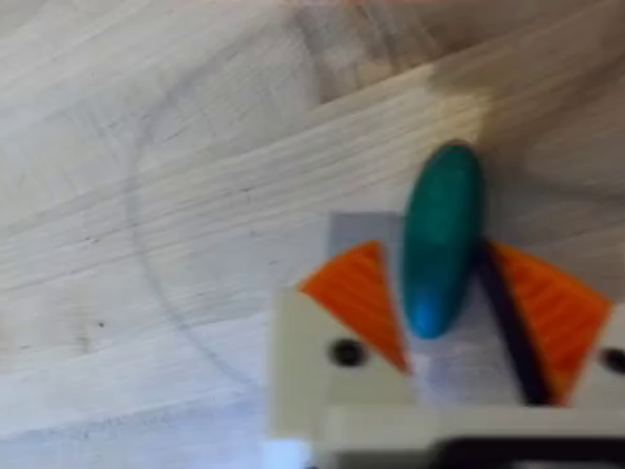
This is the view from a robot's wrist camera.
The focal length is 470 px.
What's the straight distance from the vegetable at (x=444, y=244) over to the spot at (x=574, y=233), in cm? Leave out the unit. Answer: 6.0
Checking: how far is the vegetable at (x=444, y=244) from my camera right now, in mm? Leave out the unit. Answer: 202
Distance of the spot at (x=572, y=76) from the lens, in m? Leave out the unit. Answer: 0.192
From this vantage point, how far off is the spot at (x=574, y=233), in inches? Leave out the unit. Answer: 8.2
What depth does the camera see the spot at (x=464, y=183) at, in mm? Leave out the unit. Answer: 200
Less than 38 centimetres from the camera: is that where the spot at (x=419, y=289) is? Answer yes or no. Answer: yes
